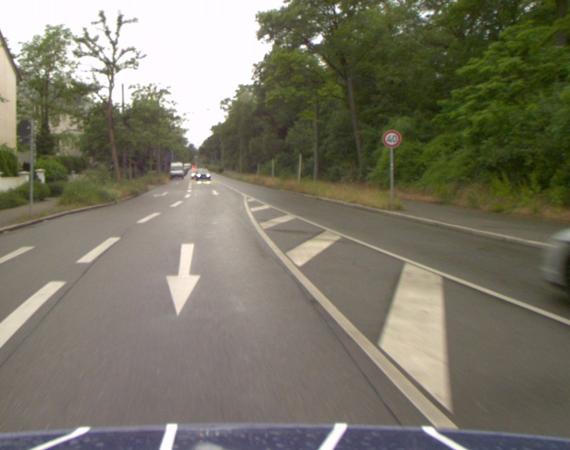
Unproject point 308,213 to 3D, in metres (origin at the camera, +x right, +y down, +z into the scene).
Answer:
(0.59, -0.46, 18.18)

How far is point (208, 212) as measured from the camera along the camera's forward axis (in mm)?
17633

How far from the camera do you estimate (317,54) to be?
4060cm

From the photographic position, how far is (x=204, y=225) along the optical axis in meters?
13.8

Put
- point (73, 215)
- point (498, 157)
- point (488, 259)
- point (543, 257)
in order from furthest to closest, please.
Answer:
point (498, 157)
point (73, 215)
point (543, 257)
point (488, 259)

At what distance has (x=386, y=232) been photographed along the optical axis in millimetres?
13355

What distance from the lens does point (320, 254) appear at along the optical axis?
32.0ft

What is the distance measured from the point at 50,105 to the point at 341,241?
3463 centimetres

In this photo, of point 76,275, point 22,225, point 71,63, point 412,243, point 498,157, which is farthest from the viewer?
point 71,63

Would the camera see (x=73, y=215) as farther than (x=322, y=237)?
Yes

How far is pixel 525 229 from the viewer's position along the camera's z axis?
14927 millimetres

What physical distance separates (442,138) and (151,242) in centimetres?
2363

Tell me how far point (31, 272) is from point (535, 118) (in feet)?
64.6

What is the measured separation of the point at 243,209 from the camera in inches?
726

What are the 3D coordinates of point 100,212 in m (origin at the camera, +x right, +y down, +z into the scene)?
(-7.02, -0.41, 17.80)

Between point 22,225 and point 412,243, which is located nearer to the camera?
point 412,243

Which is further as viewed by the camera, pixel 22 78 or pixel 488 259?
pixel 22 78

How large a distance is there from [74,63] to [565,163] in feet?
109

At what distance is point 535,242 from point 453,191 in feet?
38.2

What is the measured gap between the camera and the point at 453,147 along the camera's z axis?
30.6m

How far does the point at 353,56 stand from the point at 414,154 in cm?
2061

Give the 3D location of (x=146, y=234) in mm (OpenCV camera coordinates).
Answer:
(-3613, 251, 12328)

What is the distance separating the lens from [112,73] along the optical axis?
3002 centimetres
